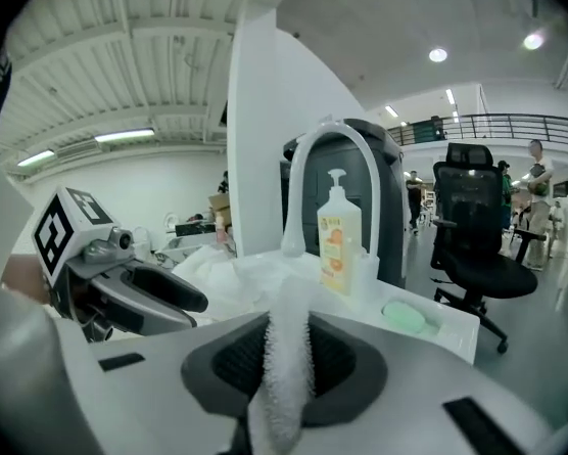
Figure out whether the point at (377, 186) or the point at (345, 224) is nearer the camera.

The point at (377, 186).

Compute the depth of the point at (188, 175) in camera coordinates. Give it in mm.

3557 mm.

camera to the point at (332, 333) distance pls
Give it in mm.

72 mm.

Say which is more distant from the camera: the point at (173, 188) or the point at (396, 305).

The point at (173, 188).

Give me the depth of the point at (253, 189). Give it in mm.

757 mm.

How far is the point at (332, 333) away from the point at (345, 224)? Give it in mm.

278 mm.

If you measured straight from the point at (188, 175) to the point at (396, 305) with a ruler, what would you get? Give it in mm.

4522 mm.

